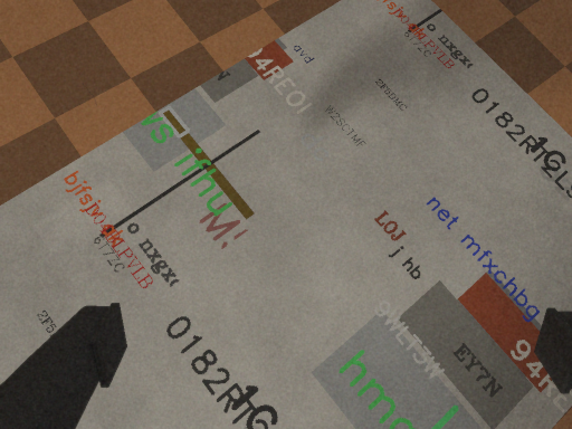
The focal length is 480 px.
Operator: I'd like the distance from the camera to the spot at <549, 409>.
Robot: It's roughly 194 mm from the lens.
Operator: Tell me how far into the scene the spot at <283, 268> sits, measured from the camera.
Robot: Looks like 201 mm.
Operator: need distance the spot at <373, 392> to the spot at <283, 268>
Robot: I get 61 mm.
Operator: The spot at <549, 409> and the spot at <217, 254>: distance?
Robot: Best guess: 150 mm.
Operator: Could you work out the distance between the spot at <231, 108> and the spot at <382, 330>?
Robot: It comes to 120 mm.
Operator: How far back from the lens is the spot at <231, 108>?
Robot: Roughly 223 mm from the viewpoint.
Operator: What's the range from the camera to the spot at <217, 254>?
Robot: Depth: 200 mm.
